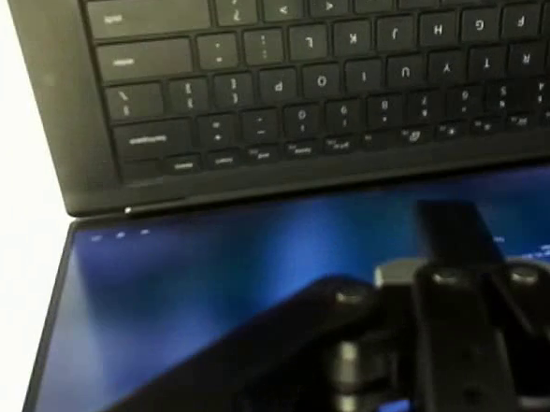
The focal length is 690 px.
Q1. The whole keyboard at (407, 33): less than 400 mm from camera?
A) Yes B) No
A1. A

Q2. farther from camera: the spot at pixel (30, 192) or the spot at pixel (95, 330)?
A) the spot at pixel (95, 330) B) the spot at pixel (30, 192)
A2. B

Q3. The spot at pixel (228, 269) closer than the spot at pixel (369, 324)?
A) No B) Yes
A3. A

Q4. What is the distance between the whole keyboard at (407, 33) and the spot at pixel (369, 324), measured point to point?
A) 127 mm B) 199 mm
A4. B

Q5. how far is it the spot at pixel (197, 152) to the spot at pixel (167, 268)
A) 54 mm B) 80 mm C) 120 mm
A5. A

